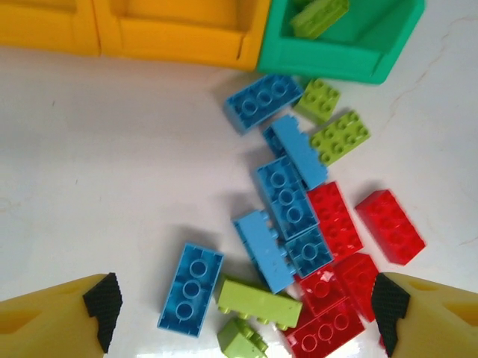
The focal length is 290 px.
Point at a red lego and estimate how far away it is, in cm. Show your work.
Pixel: (393, 233)
Opposite edges: (369, 196), (411, 258)
Size in the image = √((411 - 369)² + (258 - 196)²) = 75 px
Real size ≈ 6.6 cm
Distance from the camera = focal length × real size / size in the image = 290 × 6.6 / 75 = 25.5 cm
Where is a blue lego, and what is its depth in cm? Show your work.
Pixel: (199, 264)
Opposite edges: (177, 331), (204, 248)
Size in the image = √((204 - 177)² + (331 - 248)²) = 87 px
Real size ≈ 6.2 cm
Distance from the camera = focal length × real size / size in the image = 290 × 6.2 / 87 = 20.7 cm
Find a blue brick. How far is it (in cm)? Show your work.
Pixel: (258, 238)
Opposite edges: (248, 214), (285, 288)
Size in the image = √((285 - 248)² + (288 - 214)²) = 83 px
Real size ≈ 6.3 cm
Distance from the camera = focal length × real size / size in the image = 290 × 6.3 / 83 = 22.0 cm
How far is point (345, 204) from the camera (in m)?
0.258
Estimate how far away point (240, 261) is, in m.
0.250
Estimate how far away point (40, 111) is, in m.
0.234
